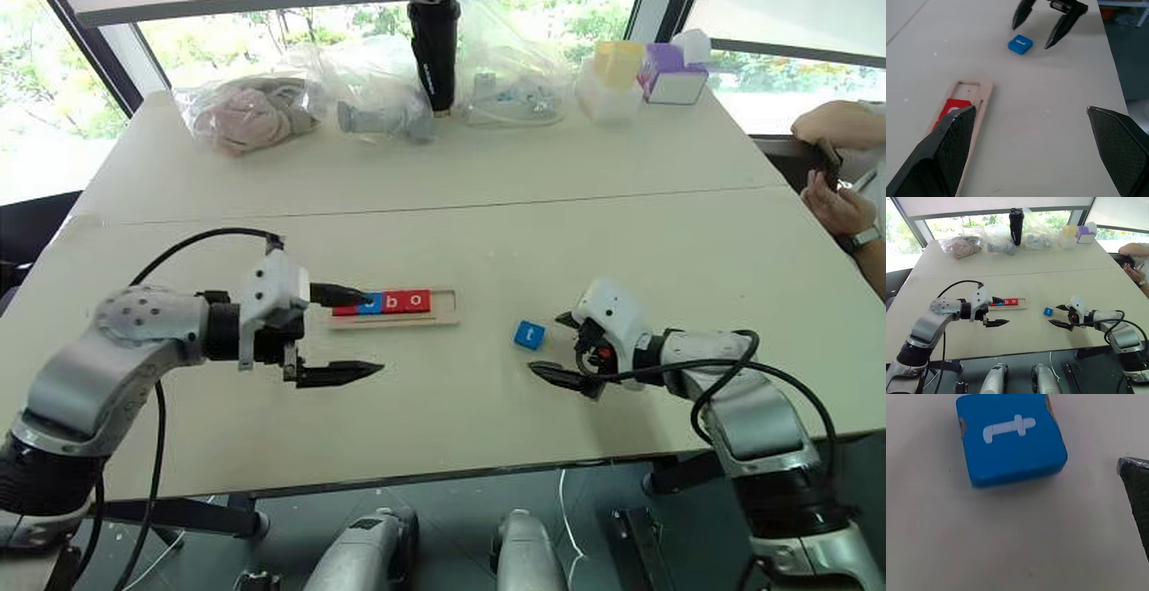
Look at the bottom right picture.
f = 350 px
the block at [1011, 433] distance from viewpoint ... 0.105 m
the spot at pixel [899, 540] depth value ... 0.100 m
the spot at pixel [976, 477] z-depth ... 0.100 m
straight-line distance the spot at pixel [899, 540] to the block at [1011, 433] ... 0.046 m
the spot at pixel [1019, 502] camera depth ... 0.110 m
